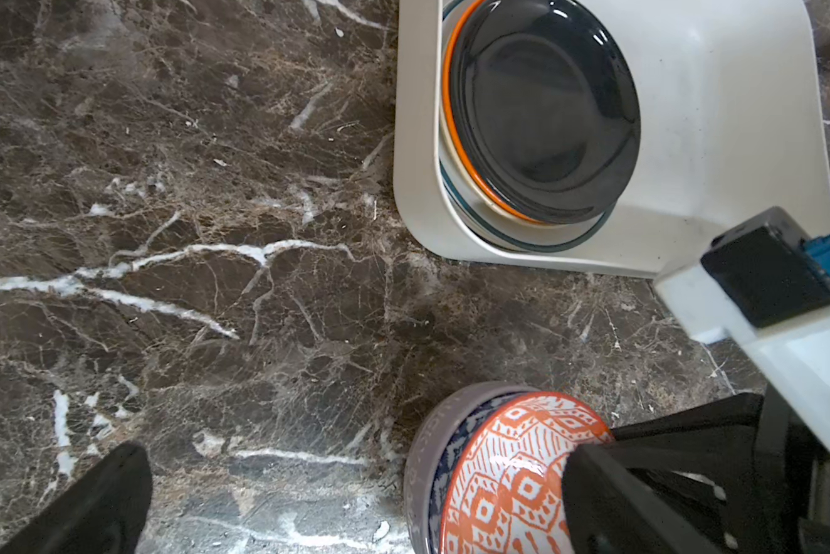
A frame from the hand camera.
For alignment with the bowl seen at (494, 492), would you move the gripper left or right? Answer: For the bowl seen at (494, 492), it's right.
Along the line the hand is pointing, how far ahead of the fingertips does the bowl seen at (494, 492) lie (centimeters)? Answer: Approximately 6.5 centimeters.
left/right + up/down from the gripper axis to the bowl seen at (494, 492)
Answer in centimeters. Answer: Go 6.8 centimeters right and 10.6 centimeters down.
